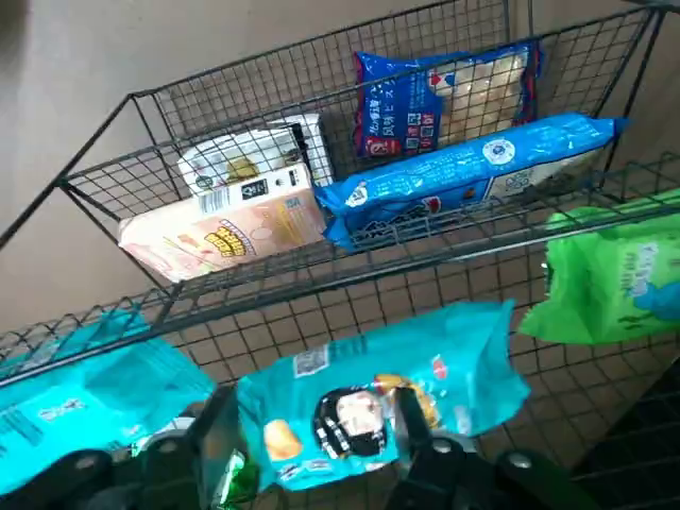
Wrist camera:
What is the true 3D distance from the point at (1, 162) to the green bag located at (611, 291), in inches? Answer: Approximately 24.2 inches.
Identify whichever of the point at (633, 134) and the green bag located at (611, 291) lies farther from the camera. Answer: The point at (633, 134).
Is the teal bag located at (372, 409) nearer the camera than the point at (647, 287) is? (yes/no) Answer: No.
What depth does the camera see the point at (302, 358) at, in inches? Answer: Approximately 7.1 inches.
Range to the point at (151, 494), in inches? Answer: Approximately 3.1 inches.
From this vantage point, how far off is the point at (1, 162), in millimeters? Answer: Approximately 484 millimeters.
